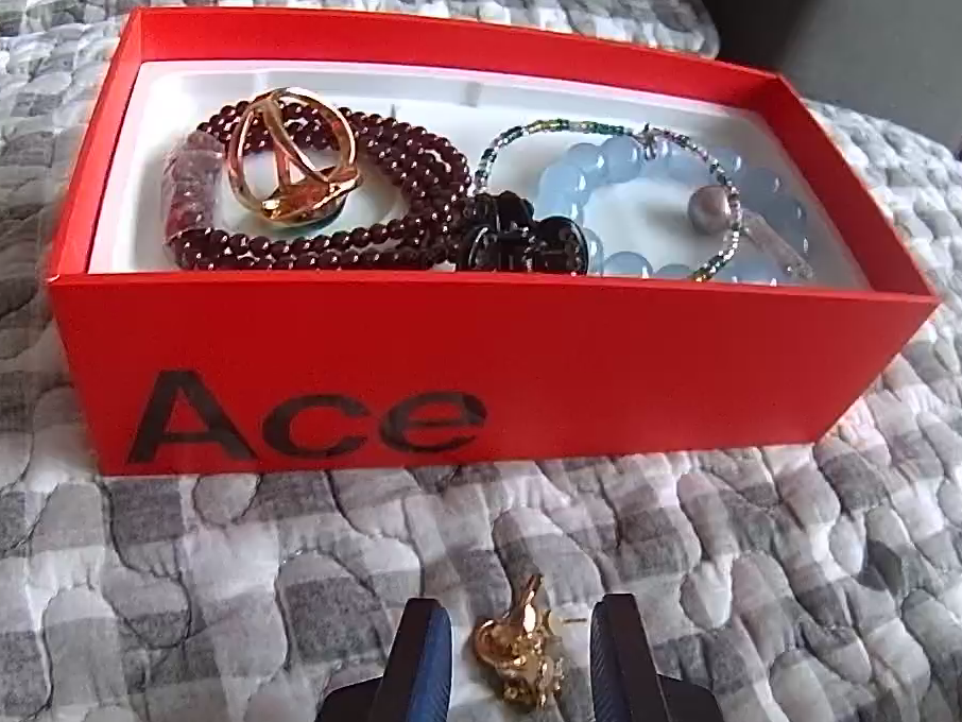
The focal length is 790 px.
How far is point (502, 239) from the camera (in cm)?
13.5
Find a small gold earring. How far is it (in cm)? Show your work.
Position in the image: (521, 653)
Edges: (506, 612), (538, 708)
Size in pixels = sqrt((538 - 506)**2 + (708 - 612)**2) = 101 px
Physical size ~ 2.0 cm
Depth = focal length * physical size / size in pixels = 790 * 2.0 / 101 = 15.6 cm
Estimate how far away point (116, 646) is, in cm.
12.5
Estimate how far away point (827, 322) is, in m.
0.16
